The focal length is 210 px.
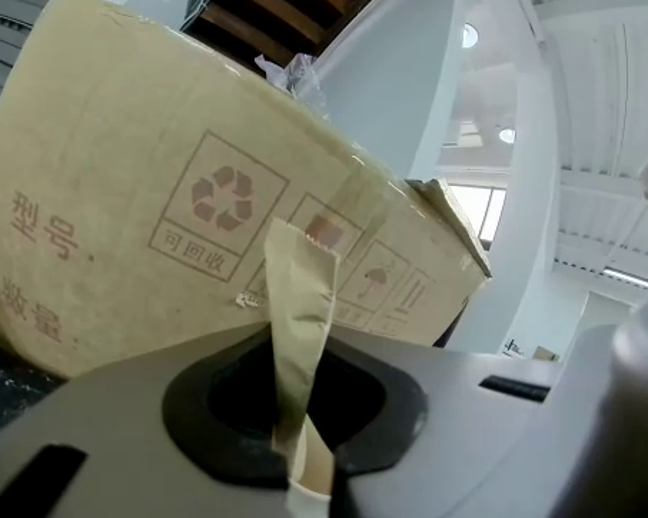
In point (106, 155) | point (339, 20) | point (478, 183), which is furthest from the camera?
point (478, 183)

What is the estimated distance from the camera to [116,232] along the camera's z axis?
7.9 cm

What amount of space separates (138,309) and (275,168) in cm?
11.8

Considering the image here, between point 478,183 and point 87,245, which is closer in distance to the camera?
point 87,245

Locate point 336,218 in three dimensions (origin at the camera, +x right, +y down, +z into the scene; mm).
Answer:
(8, -24, 128)

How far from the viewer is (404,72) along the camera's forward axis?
600 mm

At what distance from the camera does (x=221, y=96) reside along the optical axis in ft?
0.240

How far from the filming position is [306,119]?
0.095 metres

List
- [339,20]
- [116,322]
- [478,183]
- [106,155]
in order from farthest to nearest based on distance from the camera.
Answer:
[478,183] > [339,20] > [116,322] > [106,155]

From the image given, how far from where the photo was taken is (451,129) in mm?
2945

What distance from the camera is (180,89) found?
64 mm

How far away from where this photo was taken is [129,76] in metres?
0.050

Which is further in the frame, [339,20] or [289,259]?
[339,20]

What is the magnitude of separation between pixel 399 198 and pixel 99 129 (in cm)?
17.9

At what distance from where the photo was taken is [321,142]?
0.103 metres

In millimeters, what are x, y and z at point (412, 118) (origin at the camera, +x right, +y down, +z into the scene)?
(272, -388, 533)

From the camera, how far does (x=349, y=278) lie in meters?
0.158

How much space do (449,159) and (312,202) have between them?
13.185 feet

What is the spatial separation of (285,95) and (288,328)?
11.1cm

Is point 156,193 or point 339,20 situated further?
point 339,20

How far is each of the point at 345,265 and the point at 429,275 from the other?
102mm

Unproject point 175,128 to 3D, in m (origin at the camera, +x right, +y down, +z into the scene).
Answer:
(-0.066, -0.058, 0.071)

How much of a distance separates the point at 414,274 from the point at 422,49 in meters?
0.878
